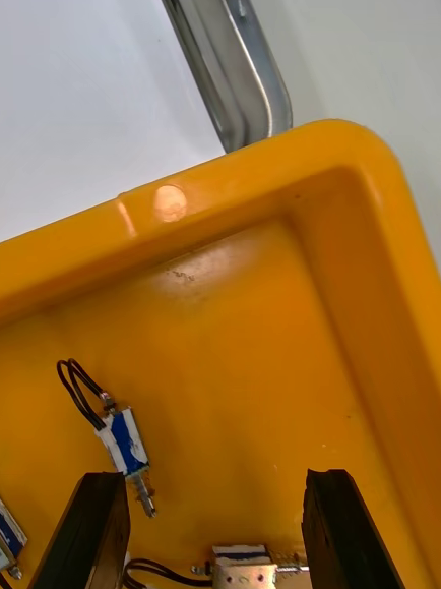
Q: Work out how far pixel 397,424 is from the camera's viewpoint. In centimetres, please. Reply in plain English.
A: In this image, the depth of pixel 397,424 is roughly 18.6cm.
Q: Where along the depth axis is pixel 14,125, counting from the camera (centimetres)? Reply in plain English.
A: From the lens, pixel 14,125 is about 18.2cm away.
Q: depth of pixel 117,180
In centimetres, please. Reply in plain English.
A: The distance between the lens and pixel 117,180 is 18.9cm.
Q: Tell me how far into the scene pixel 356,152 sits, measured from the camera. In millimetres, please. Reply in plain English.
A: Relative to the camera, pixel 356,152 sits at a depth of 137mm.
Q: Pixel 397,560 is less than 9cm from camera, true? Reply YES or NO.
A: NO
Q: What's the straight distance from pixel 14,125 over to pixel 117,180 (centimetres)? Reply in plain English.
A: The segment joining pixel 14,125 and pixel 117,180 has a length of 5.2cm.
